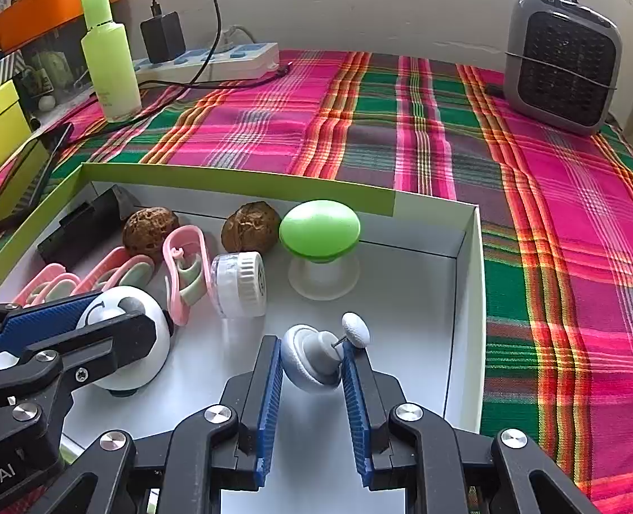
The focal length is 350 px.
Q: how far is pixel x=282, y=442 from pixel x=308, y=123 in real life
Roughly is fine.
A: About 23 centimetres.
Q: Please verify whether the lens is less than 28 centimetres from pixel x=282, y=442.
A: Yes.
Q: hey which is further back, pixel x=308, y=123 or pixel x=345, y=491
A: Pixel x=308, y=123.
